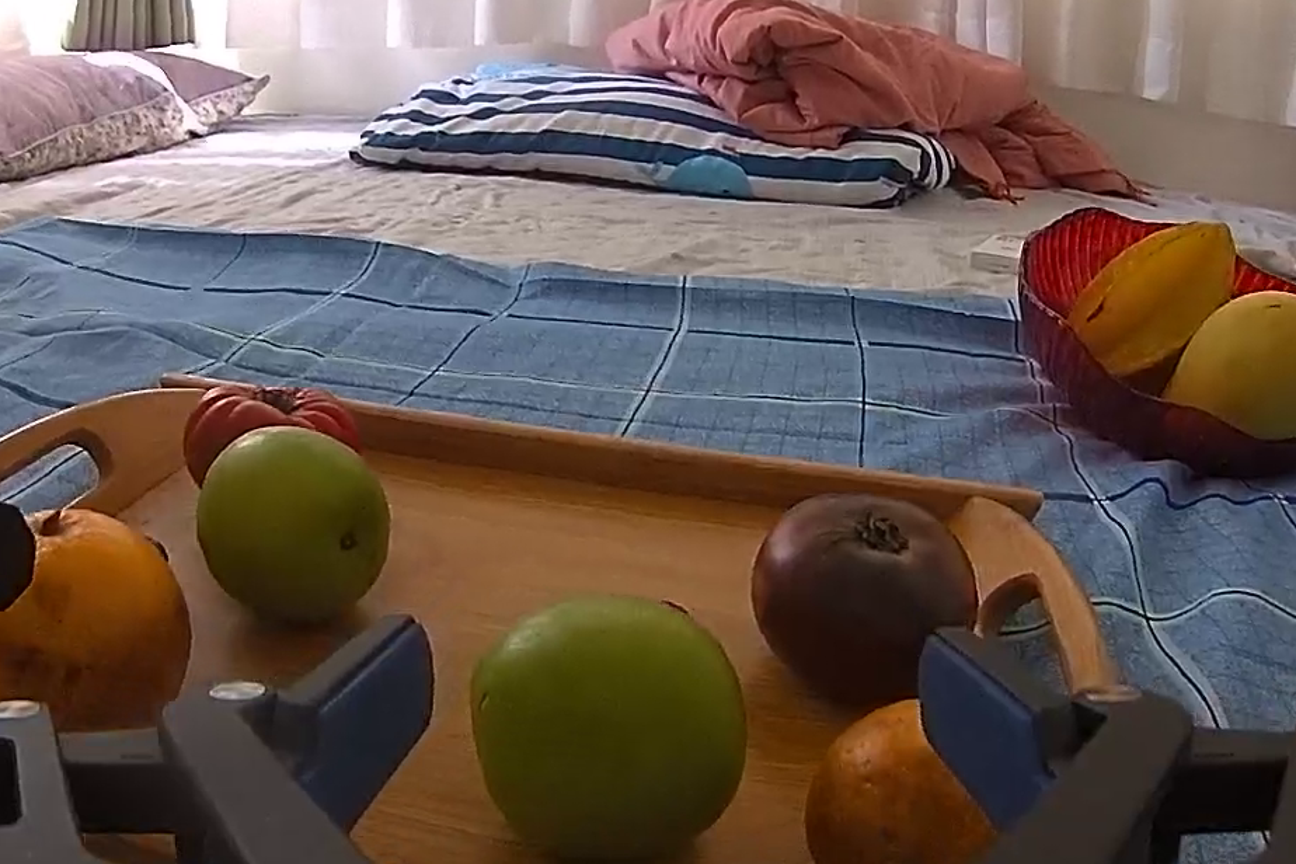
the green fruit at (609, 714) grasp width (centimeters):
5.7
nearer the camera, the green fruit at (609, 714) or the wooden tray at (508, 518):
green fruit
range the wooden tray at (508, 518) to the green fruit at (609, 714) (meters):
0.180
